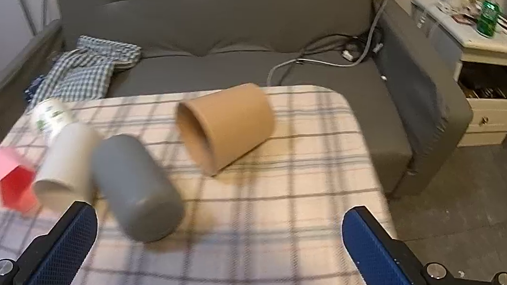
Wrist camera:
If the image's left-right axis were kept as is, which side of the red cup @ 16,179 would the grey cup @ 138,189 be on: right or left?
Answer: Right
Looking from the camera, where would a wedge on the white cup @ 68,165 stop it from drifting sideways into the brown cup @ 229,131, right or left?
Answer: Right
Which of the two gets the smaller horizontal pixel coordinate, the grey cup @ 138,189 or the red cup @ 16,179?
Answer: The red cup
